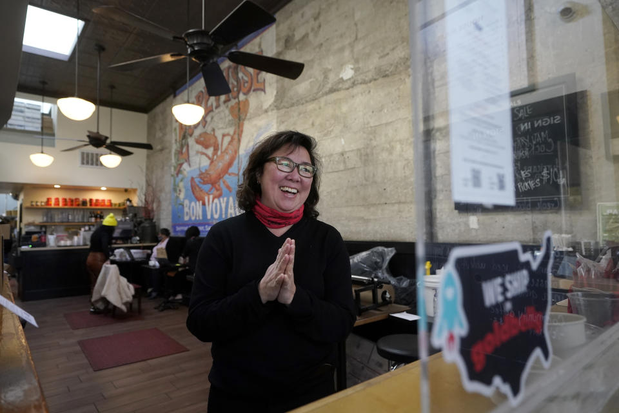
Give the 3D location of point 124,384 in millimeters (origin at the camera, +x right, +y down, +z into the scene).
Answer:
(-1575, 1515, 2934)

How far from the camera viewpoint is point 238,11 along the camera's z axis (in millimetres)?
2465

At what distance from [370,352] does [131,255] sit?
5307 millimetres

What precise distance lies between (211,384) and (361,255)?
95.5 inches

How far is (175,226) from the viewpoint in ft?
26.0

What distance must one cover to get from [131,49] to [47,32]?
127 centimetres

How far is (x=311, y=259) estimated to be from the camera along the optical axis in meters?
1.25

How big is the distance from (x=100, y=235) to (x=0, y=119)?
8.14 feet

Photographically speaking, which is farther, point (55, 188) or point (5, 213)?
point (5, 213)

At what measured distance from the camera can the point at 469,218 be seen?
433 mm

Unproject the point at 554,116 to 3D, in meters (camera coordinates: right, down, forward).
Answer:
(0.48, -0.18, 0.68)

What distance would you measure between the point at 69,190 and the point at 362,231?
8.76 metres

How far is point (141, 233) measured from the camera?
332 inches

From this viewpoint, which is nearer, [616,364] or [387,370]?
[616,364]

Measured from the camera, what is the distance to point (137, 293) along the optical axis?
544 cm

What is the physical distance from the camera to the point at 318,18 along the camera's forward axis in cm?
453

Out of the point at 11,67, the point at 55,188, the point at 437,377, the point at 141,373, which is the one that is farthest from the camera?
the point at 55,188

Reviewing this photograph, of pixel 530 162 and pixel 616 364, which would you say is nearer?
pixel 530 162

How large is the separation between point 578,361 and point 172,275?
239 inches

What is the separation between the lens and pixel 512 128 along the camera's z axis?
0.50 metres

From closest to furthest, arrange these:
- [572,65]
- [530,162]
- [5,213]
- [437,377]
[437,377]
[530,162]
[572,65]
[5,213]

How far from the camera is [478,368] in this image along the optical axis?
407 mm

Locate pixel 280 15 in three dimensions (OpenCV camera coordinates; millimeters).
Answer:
(-437, -2835, 5137)
